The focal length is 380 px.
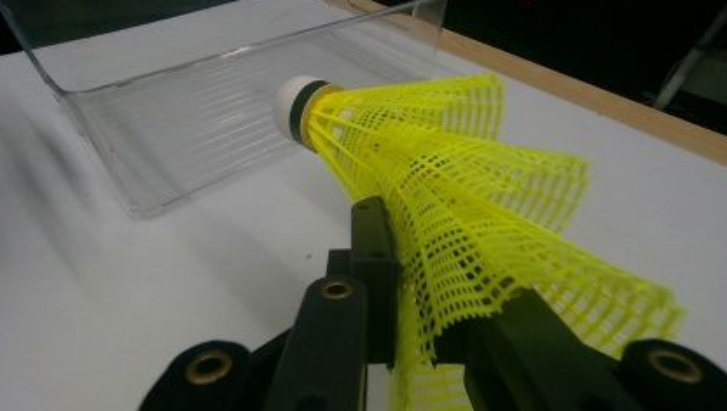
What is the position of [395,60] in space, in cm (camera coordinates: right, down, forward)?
(2.4, -10.7, 27.9)

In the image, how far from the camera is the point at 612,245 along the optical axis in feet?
0.720

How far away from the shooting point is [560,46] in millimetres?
1450

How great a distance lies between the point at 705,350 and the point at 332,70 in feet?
0.807

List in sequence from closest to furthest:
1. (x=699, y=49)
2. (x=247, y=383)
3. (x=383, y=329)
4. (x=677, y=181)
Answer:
(x=247, y=383)
(x=383, y=329)
(x=677, y=181)
(x=699, y=49)

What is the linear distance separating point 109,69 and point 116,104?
204 mm

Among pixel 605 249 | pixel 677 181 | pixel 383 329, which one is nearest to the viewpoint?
pixel 383 329

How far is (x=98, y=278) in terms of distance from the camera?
18.5 cm

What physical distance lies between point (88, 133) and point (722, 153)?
1.504ft

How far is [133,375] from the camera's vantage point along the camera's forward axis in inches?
6.11

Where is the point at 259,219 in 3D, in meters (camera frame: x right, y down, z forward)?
(-0.059, 0.008, 0.217)

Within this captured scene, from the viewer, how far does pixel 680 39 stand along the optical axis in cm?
120.6

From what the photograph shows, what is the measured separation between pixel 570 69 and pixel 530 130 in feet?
4.473

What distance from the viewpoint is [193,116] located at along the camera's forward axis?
194 mm

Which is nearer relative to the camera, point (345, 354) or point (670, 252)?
point (345, 354)

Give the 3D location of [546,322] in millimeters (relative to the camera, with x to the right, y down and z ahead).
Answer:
(30, 19, 61)

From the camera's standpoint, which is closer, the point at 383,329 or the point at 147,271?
the point at 383,329

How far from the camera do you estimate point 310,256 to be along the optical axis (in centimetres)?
20.2

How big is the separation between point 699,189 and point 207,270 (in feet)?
1.059

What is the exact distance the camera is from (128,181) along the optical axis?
0.644 ft

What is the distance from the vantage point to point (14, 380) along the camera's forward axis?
15.2cm

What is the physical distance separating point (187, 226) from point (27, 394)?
0.094 m

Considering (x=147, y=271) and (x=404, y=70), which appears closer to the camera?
(x=147, y=271)
